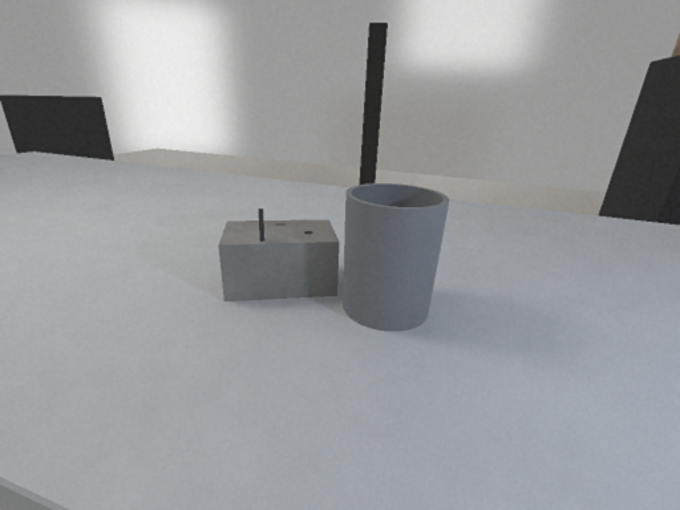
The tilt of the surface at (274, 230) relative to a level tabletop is 0 degrees.
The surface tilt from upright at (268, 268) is 0 degrees.
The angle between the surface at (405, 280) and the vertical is 1 degree.
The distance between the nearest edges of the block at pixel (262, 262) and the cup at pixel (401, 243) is 0.7 cm.
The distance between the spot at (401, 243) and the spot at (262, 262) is 13.4 cm.
